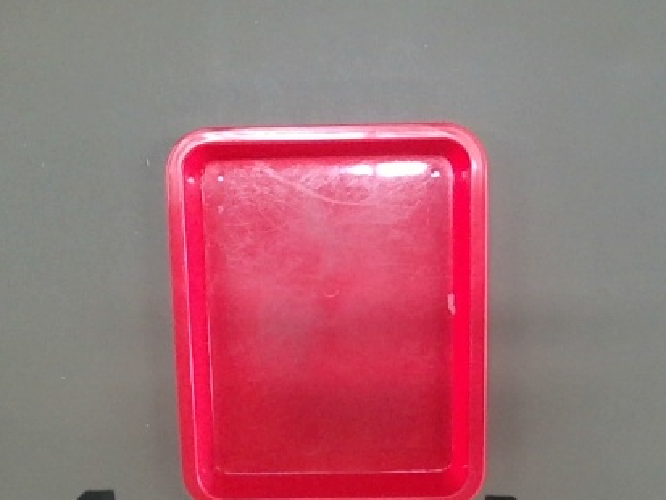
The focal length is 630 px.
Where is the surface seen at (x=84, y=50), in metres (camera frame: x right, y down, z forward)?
(-0.214, -0.171, 0.549)

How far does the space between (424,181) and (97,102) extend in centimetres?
29.2

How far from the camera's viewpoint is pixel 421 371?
555mm

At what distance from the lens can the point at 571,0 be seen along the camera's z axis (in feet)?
1.74

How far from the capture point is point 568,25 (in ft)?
1.74

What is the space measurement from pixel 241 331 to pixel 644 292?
36.0 cm

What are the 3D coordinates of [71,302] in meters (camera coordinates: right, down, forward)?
(-0.235, 0.048, 0.565)

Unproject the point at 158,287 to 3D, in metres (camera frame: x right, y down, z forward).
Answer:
(-0.155, 0.034, 0.561)

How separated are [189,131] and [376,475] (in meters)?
0.35

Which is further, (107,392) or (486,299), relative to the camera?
(107,392)

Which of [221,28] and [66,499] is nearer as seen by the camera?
[221,28]

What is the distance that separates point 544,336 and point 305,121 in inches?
11.14

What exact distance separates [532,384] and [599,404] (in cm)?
6.3

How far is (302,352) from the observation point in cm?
55.8

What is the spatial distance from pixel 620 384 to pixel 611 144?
0.702 ft

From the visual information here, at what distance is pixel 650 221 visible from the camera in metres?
0.54

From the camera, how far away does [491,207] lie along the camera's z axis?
0.54 m

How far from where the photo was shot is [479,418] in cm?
53.2

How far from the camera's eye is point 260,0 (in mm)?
540

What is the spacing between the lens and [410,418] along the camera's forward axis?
558 millimetres
